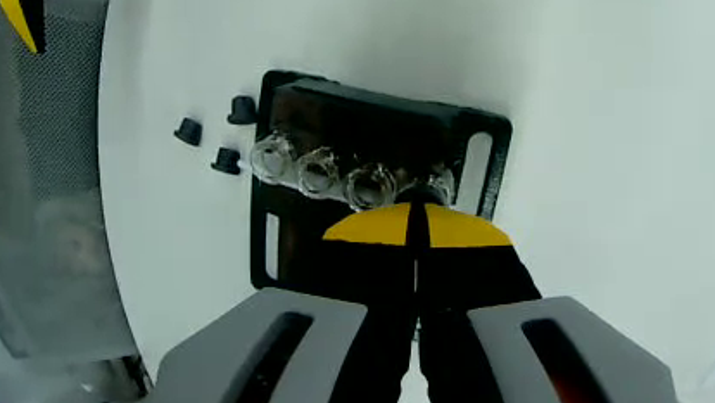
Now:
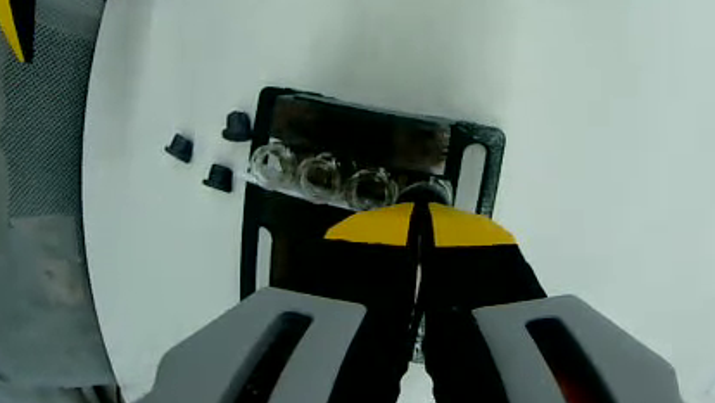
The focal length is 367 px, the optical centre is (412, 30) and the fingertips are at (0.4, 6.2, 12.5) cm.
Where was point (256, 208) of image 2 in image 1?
[262, 195]
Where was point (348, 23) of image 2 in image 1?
[351, 6]
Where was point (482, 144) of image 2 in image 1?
[488, 133]
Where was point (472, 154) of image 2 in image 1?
[477, 143]
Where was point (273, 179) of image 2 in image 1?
[275, 172]
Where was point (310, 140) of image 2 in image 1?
[310, 133]
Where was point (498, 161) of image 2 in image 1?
[503, 151]
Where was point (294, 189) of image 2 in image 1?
[295, 183]
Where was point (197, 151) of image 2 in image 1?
[206, 135]
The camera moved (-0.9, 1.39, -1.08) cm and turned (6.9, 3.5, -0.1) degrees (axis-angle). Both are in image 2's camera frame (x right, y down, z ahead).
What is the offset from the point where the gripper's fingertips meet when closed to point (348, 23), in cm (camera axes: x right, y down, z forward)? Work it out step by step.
Match in image 1: (351, 6)
Lens distortion: small
With the camera's turn undone = (351, 6) rotated by (-6.9, -3.5, 0.1) degrees = (328, 50)
Disparity in y = 50 - 23 = 27 px
Pixels from centre = 50 - 30 = 20 px
Depth = (focal length · move down - pixels from centre · move ahead) / disparity = (367 · 1.39 - 20 · (-1.08)) / 27 = (510.13 - (-21.6)) / 27 = 531.73 / 27 = 19.7 cm
Right of the camera = (x - centre x) · depth / focal length = (348 - 412) · 19.7 / 367 = -3.4 cm
Down from the camera = (y - centre y) · depth / focal length = (23 - 30) · 19.7 / 367 = -0.4 cm
From the fingertips = (right, down, depth) - fingertips = (-3.4, -0.4, 19.7) - (0.4, 6.2, 12.5) = (-3.8, -6.6, 7.2) cm
Between the fingers? no
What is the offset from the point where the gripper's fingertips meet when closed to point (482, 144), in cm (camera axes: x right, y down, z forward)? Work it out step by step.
Match in image 1: (488, 133)
Lens distortion: small
With the camera's turn undone = (488, 133) rotated by (-6.9, -3.5, 0.1) degrees = (467, 181)
Disparity in y = 181 - 144 = 37 px
Pixels from centre = 181 - 30 = 151 px
Depth = (focal length · move down - pixels from centre · move ahead) / disparity = (367 · 1.39 - 151 · (-1.08)) / 37 = (510.13 - (-163.08)) / 37 = 673.21 / 37 = 18.2 cm
Right of the camera ≈ 3.7 cm
Down from the camera ≈ 5.9 cm
From the fingertips = (right, down, depth) - fingertips = (3.7, 5.9, 18.2) - (0.4, 6.2, 12.5) = (3.3, -0.3, 5.7) cm
Between the fingers? no
